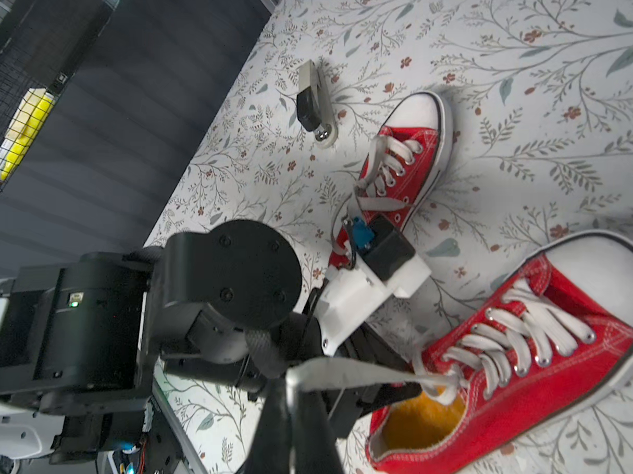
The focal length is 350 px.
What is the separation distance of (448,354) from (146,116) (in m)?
0.662

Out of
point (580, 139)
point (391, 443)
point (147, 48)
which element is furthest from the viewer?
point (147, 48)

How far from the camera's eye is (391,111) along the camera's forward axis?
465 mm

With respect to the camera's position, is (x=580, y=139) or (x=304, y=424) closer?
(x=304, y=424)

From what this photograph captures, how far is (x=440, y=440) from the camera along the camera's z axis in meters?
0.280

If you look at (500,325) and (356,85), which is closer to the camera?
(500,325)

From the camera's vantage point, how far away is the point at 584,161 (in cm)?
32.3

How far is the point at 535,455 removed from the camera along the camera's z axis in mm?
286

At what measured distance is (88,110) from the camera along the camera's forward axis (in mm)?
599

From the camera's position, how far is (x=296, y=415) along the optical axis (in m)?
0.083

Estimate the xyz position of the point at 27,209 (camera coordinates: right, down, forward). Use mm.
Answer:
(-510, -46, 588)

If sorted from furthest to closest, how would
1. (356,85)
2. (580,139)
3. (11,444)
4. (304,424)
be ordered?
(356,85) → (11,444) → (580,139) → (304,424)

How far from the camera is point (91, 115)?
0.605 meters

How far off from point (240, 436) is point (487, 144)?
0.419 meters

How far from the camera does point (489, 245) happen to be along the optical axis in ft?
1.136

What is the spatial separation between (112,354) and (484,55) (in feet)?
1.513

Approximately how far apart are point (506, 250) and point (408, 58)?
0.282 meters

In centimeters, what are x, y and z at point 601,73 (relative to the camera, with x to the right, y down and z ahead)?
(27.1, -14.7, 33.7)

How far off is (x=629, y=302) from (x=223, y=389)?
0.424 m

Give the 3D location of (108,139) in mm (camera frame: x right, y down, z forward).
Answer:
(-400, -176, 636)

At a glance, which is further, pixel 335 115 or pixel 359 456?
pixel 335 115

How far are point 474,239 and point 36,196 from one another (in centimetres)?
69.6

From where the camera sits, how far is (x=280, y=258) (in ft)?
0.592
